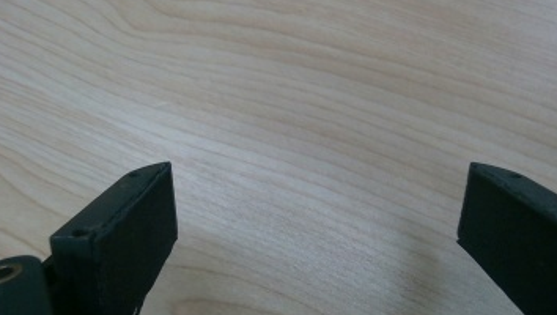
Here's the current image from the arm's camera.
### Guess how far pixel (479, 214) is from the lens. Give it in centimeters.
about 8.2 cm

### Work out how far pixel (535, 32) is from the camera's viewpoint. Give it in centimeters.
about 15.5 cm

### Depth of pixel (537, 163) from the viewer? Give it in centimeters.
about 12.7 cm

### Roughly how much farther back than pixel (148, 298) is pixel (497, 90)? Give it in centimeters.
about 3.0 cm

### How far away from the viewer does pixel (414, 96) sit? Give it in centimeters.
about 14.1 cm

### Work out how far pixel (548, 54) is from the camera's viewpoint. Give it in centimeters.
about 14.9 cm

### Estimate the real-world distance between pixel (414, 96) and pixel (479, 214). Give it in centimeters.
about 7.2 cm

